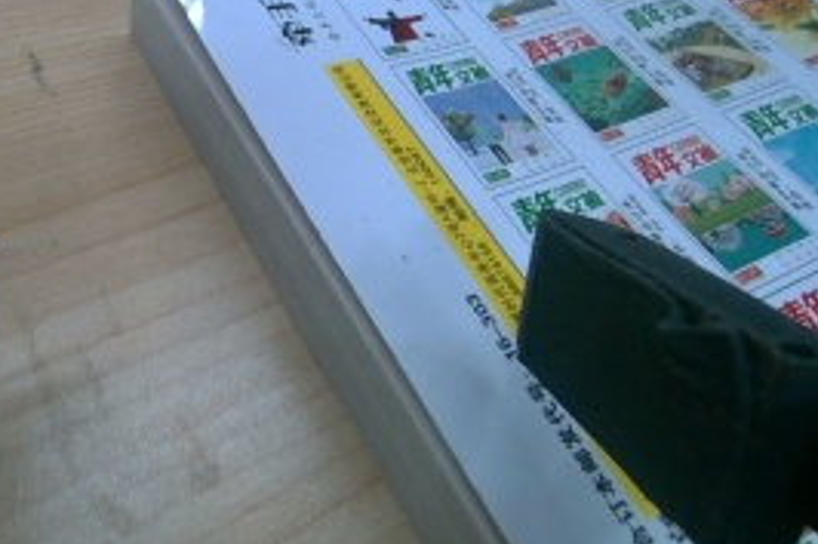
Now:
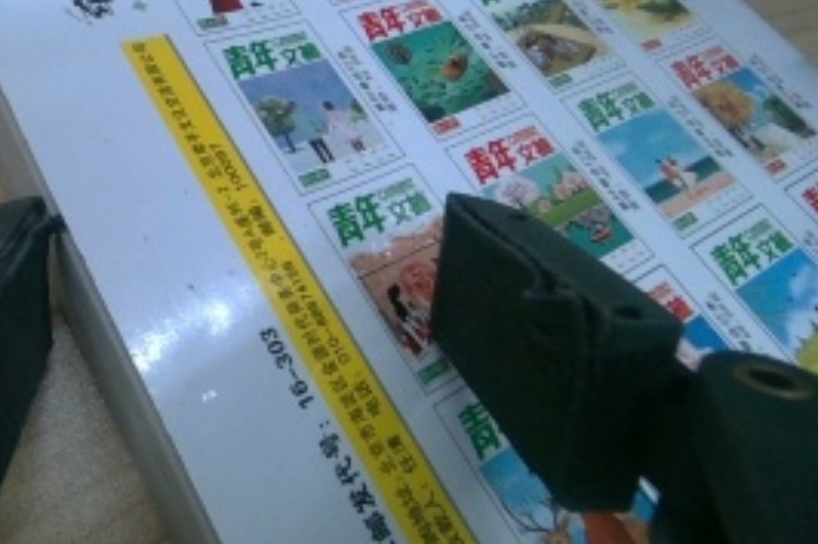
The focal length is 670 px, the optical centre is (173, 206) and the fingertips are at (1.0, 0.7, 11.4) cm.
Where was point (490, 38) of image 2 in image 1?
[646, 59]
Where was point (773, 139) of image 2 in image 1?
out of view
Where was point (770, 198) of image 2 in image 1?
out of view
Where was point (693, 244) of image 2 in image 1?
out of view
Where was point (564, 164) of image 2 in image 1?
[730, 168]
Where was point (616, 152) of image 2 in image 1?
[784, 158]
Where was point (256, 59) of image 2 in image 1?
[435, 79]
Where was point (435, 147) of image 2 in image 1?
[602, 152]
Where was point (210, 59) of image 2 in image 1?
[397, 79]
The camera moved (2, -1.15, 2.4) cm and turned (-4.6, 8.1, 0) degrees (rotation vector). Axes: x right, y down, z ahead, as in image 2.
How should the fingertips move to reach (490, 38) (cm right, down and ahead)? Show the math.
Match in image 1: (646, 59)
Lens distortion: small
With the camera's turn undone = (646, 59) rotated by (4.6, -8.1, 0) degrees = (524, 16)
Disparity in x = 524 - 490 = 34 px
Pixels from centre = 524 - 173 = 351 px
Depth = (focal length * move right - pixels from centre * move ahead) / disparity = (670 * 2 - 351 * 2.4) / 34 = (1340 - 842.4) / 34 = 497.6 / 34 = 14.6 cm
Right of the camera = (x - centre x) * depth / focal length = (490 - 173) * 14.6 / 670 = 6.9 cm
Down from the camera = (y - centre y) * depth / focal length = (38 - 206) * 14.6 / 670 = -3.7 cm
Offset = (right, down, depth) - fingertips = (6.9, -3.7, 14.6) - (1.0, 0.7, 11.4) = (5.9, -4.4, 3.2) cm
Would the fingertips close on that exact spot? no
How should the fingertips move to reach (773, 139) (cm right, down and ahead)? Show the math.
Match in image 1: out of view, so can't triangulate
Depth ~ 14.6 cm
Right of the camera = (x - centre x) * depth / focal length = (773 - 173) * 14.6 / 670 = 13.1 cm
Down from the camera = (y - centre y) * depth / focal length = (139 - 206) * 14.6 / 670 = -1.5 cm
Offset = (right, down, depth) - fingertips = (13.1, -1.5, 14.6) - (1.0, 0.7, 11.4) = (12.1, -2.2, 3.2) cm
Would the fingertips close on that exact spot? no
